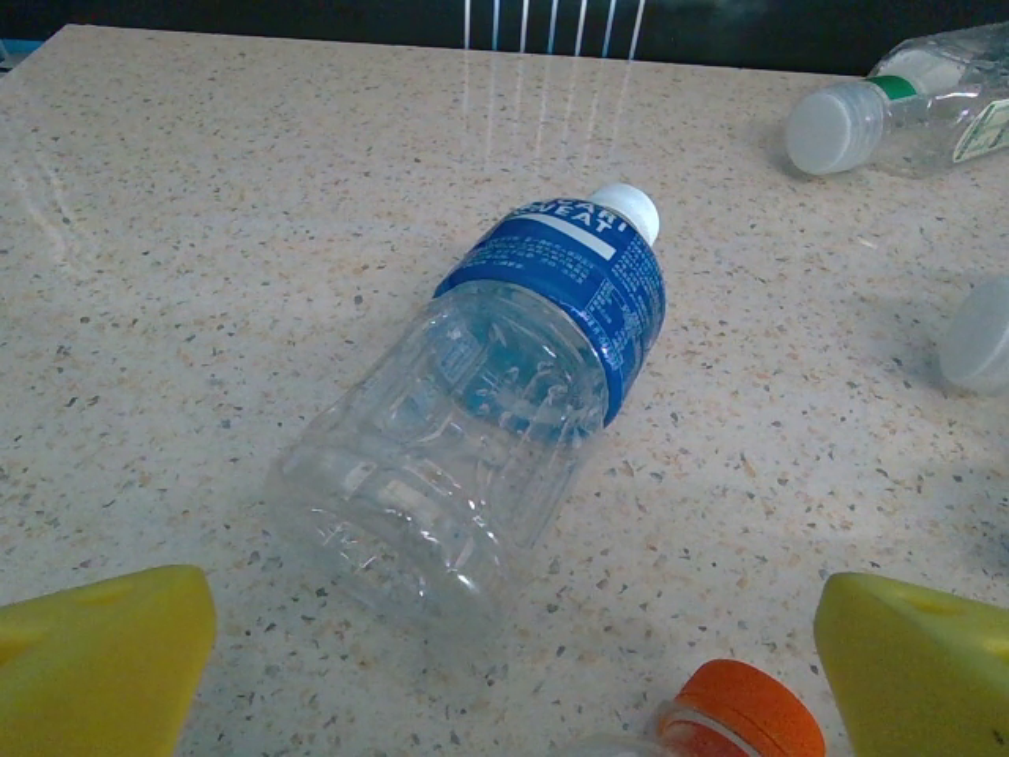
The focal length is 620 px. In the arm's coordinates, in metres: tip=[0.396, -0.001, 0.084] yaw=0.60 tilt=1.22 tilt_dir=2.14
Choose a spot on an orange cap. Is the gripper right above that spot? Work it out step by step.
Orange cap: pixel (741, 713)
Going straight down, the gripper lands at: (488, 724)
Error right in the picture ≈ 0.050 m
Error up in the picture ≈ -0.004 m
Picture right, in the arm's axes = (cos(yaw), sin(yaw)) = (cos(0.60), sin(0.60)) = (0.825, 0.565)
Picture up, in the arm's axes = (-sin(yaw), cos(yaw)) = (-0.565, 0.825)
Move = error right × picture right + error up × picture up = 0.050 × (0.825, 0.565) + (-0.004) × (-0.565, 0.825) = (0.044, 0.025) m
Target = tip + move = (0.396, -0.001) + (0.044, 0.025) = (0.440, 0.024) m
Distance to move = √(0.044² + 0.025²) = 0.051 m
Lined up (within 0.02 m)? 0.051 ≥ 0.02, so no
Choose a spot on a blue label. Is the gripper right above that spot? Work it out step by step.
Blue label: pixel (571, 287)
Going straight down, the gripper lands at: (488, 724)
Error right in the picture ≈ 0.016 m
Error up in the picture ≈ 0.085 m
Picture right, in the arm's axes = (cos(yaw), sin(yaw)) = (cos(0.60), sin(0.60)) = (0.825, 0.565)
Picture up, in the arm's axes = (-sin(yaw), cos(yaw)) = (-0.565, 0.825)
Move = error right × picture right + error up × picture up = 0.016 × (0.825, 0.565) + 0.085 × (-0.565, 0.825) = (-0.035, 0.079) m
Target = tip + move = (0.396, -0.001) + (-0.035, 0.079) = (0.361, 0.078) m
Distance to move = √((-0.035)² + 0.079²) = 0.086 m
Lined up (within 0.02 m)? 0.086 ≥ 0.02, so no
